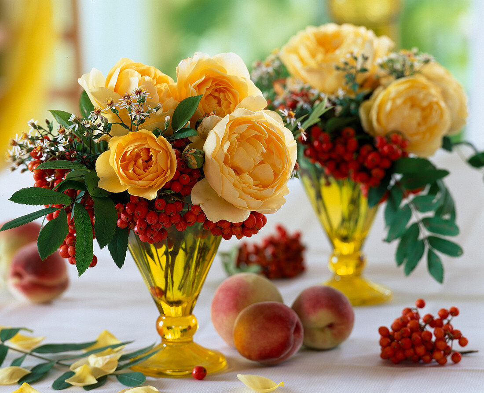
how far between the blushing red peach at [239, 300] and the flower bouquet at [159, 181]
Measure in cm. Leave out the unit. 18.3
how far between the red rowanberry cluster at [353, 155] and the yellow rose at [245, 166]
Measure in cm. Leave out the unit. 26.4
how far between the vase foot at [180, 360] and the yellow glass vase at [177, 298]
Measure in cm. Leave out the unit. 5.7
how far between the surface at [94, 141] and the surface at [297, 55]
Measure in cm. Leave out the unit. 33.6
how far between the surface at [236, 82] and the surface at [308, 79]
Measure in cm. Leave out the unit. 24.7
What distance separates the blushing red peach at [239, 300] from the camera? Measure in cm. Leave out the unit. 78.5
